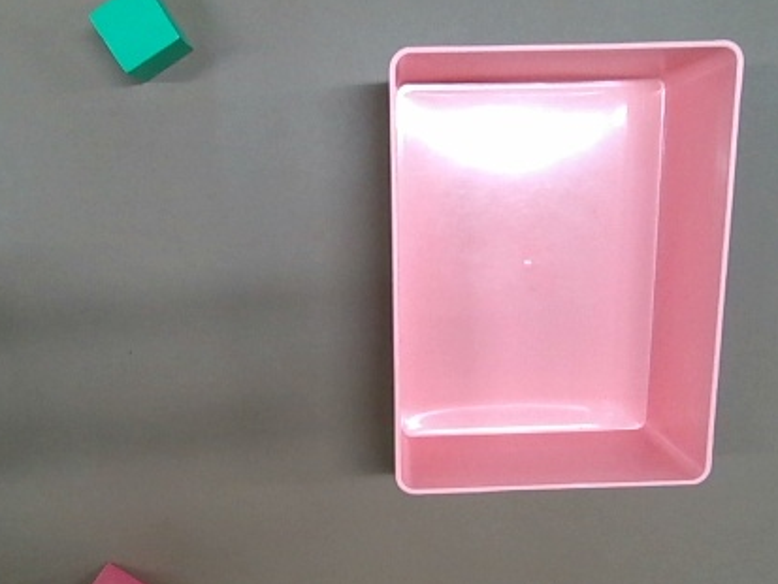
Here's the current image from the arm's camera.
- If the camera panned left, would the pink tray at (564, 174)'s distance from the centre of the view grow?
A: no
B: yes
- B
- Hit the green foam cube at (136, 27) from its right side, as seen in the image: would it move toward the picture's middle?
A: yes
B: no
- B
- Would the pink tray at (564, 174) overhang the gripper less than the green foam cube at (136, 27) does?
A: no
B: yes
- A
- If both sat the same distance from one lamp, which of the green foam cube at (136, 27) or the pink tray at (564, 174) would cast the smaller shadow?
A: the green foam cube
B: the pink tray
- A
